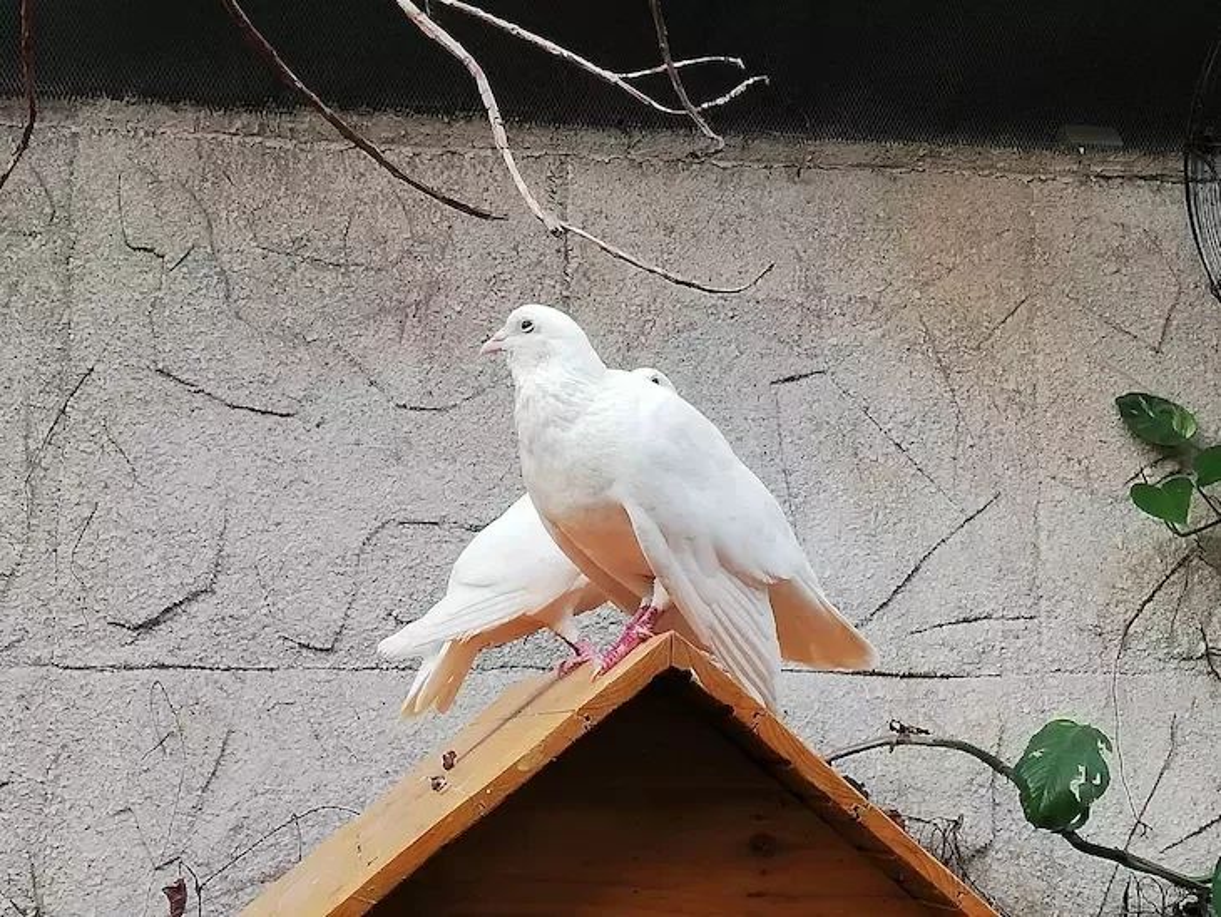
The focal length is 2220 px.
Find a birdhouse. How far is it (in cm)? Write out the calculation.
Pixel: (621, 815)
Edges: (250, 906), (977, 896)
Size in pixels = √((977 - 250)² + (906 - 896)²) = 727 px
Real size ≈ 46.0 cm
Depth = focal length · real size / size in pixels = 2220 · 46.0 / 727 = 140.5 cm
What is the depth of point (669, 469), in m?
1.533
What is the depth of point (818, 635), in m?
1.657
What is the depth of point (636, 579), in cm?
156.4
